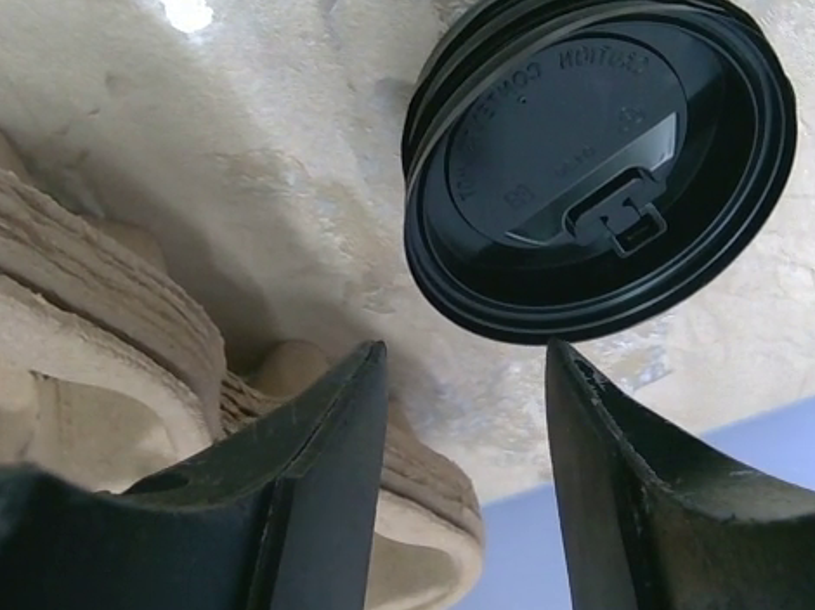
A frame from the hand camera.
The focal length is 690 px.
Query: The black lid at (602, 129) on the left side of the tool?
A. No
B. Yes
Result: A
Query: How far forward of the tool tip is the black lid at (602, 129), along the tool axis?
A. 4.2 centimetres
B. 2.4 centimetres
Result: A
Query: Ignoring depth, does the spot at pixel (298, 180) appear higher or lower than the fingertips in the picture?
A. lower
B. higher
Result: B
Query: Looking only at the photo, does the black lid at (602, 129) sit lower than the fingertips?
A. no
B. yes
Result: A
